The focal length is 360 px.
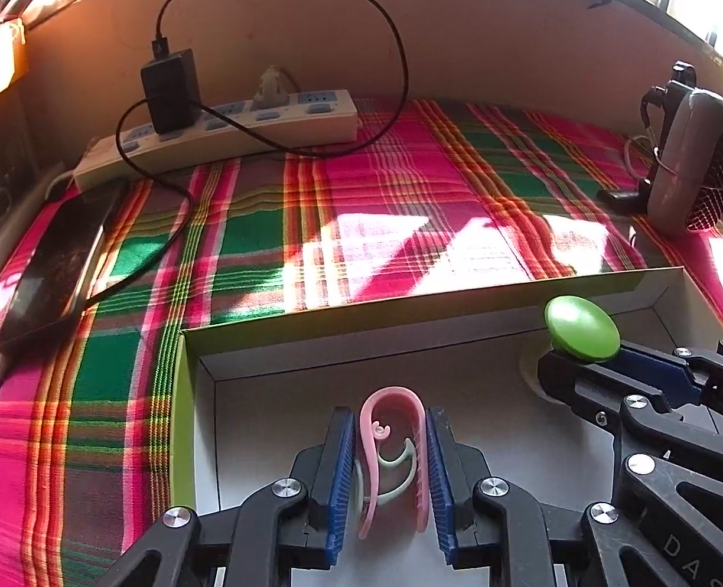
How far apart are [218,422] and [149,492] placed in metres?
0.042

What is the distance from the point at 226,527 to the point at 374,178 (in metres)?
0.221

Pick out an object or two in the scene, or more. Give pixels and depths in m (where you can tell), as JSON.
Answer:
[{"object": "black charger", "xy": [169, 90], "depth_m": 0.232}, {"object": "plaid cloth", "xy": [387, 208], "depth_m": 0.218}, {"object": "shallow cardboard box", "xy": [364, 317], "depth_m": 0.125}, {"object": "dark phone", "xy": [54, 273]}, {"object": "white power strip", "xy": [222, 131], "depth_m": 0.251}]

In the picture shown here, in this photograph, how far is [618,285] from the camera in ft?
0.463

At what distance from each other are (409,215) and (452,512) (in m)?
0.175

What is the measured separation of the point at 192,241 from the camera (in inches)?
7.78

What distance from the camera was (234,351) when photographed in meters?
0.124

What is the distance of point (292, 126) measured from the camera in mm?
259

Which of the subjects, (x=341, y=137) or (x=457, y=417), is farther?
(x=341, y=137)

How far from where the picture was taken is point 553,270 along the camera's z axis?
187mm

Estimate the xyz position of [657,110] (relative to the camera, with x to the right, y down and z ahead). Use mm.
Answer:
(434, -293, 361)

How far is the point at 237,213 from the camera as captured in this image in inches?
8.45

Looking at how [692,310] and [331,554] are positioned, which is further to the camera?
[692,310]

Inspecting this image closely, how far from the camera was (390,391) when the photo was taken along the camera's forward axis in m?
0.116

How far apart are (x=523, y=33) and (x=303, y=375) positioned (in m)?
0.426

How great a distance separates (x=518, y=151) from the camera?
0.292m

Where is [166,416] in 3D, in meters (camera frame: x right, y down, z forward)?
(-0.080, 0.048, 0.126)

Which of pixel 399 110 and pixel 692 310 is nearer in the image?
pixel 692 310
